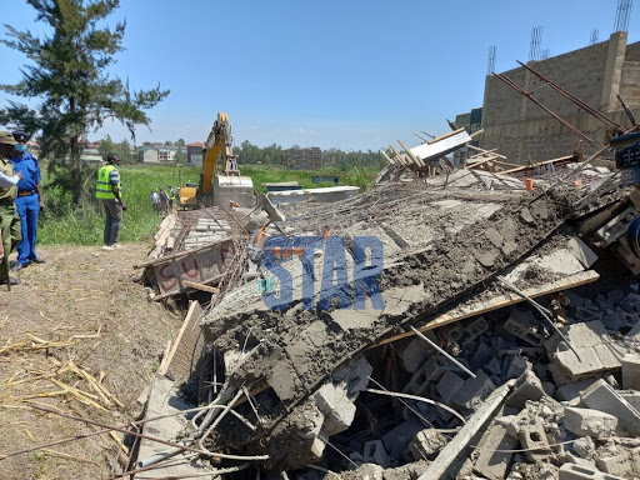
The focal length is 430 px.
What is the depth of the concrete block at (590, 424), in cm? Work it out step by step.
Opposite edges: (562, 419), (617, 426)
Physical span ≈ 38.7 cm
Span in the image = √((617 - 562)² + (426 - 419)²) = 55 px
Distance from the camera = focal length · physical span / span in the image = 430 · 38.7 / 55 = 302.6 cm
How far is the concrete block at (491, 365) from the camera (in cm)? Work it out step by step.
Opposite edges: (494, 356), (494, 374)
Physical span ≈ 17.0 cm
Span in the image = 374 - 356 = 18 px
Distance from the camera = focal length · physical span / span in the image = 430 · 17.0 / 18 = 406.1 cm
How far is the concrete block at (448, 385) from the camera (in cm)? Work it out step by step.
Opposite edges: (460, 376), (441, 400)
Physical span ≈ 27.1 cm
Span in the image = √((460 - 441)² + (400 - 376)²) = 31 px
Distance from the camera = focal length · physical span / span in the image = 430 · 27.1 / 31 = 375.9 cm
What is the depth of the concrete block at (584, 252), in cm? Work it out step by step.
Opposite edges: (569, 239), (593, 264)
Physical span ≈ 34.3 cm
Span in the image = √((593 - 569)² + (264 - 239)²) = 35 px
Distance from the camera = focal length · physical span / span in the image = 430 · 34.3 / 35 = 421.4 cm
